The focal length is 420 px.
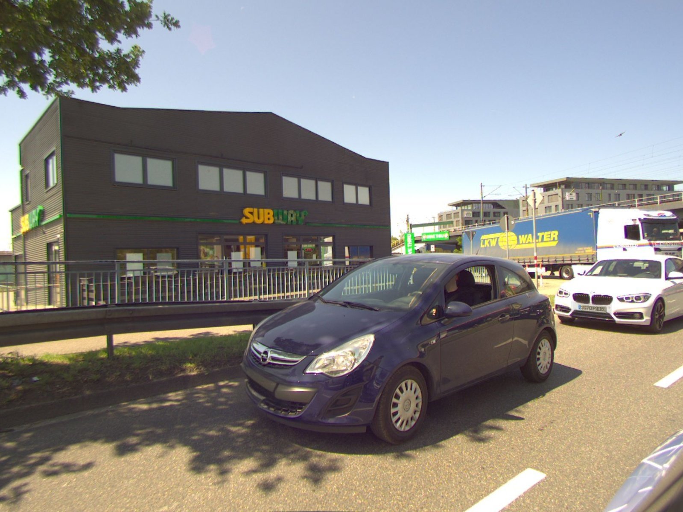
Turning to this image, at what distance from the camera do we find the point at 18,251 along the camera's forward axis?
64.0 feet

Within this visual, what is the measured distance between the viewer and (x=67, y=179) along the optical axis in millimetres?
13734

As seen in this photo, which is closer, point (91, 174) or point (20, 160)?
point (91, 174)

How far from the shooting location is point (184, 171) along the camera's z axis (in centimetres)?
1677

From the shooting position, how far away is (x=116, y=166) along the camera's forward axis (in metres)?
15.0

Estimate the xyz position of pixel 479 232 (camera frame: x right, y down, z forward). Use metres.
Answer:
(11.36, -1.84, 35.76)

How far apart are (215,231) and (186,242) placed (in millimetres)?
1439

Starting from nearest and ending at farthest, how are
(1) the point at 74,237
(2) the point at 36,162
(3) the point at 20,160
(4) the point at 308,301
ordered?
(4) the point at 308,301
(1) the point at 74,237
(2) the point at 36,162
(3) the point at 20,160

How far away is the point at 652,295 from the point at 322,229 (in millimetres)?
15695

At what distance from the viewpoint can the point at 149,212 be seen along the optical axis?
1572cm

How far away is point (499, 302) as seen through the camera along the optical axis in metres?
4.38

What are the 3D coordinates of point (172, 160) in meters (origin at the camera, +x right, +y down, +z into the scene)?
(-6.72, -3.67, 16.47)

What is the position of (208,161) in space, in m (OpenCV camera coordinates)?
(-5.60, -3.81, 17.54)

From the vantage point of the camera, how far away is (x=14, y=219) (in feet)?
66.0

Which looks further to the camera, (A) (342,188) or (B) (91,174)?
(A) (342,188)

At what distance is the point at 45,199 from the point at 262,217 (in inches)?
337

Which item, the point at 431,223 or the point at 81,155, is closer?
the point at 81,155

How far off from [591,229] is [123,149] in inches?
976

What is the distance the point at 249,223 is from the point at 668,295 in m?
14.9

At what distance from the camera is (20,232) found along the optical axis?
17936mm

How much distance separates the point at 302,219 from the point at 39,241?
36.9ft

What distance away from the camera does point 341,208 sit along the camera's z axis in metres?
23.4

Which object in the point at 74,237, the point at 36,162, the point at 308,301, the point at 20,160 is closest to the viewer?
the point at 308,301
